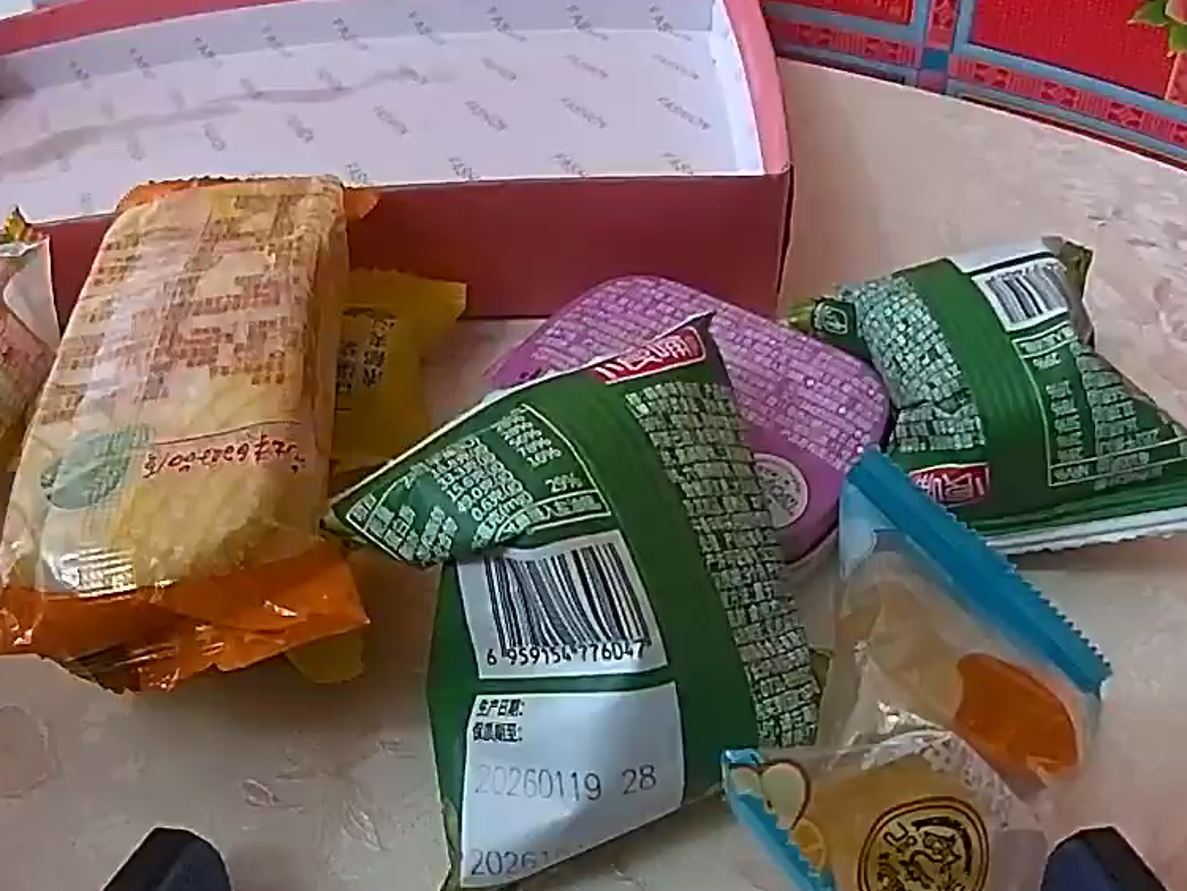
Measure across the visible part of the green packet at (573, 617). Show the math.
Physical size ~ 5.2 cm
Edges: (505, 393), (636, 826)
Size in the image = sqrt((636 - 505)**2 + (826 - 393)**2) = 452 px
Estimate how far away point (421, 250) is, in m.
0.168
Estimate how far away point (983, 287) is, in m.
0.136
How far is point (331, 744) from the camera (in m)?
0.125
